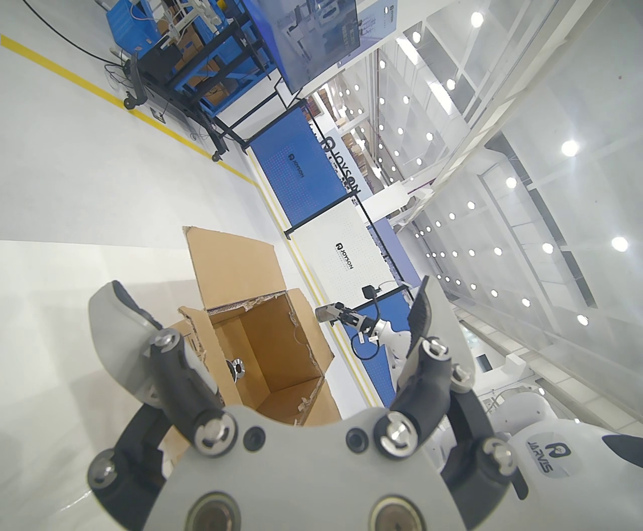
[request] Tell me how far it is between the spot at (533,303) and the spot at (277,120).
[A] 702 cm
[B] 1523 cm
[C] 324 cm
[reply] A
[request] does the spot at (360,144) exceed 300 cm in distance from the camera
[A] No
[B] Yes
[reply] B
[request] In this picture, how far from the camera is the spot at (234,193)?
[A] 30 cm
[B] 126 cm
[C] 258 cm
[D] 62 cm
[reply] C
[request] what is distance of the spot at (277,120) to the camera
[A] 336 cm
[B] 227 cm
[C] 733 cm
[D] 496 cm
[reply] A
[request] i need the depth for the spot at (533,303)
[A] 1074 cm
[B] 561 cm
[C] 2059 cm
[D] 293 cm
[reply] B
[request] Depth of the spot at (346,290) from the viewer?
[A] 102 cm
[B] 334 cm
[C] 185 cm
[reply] B
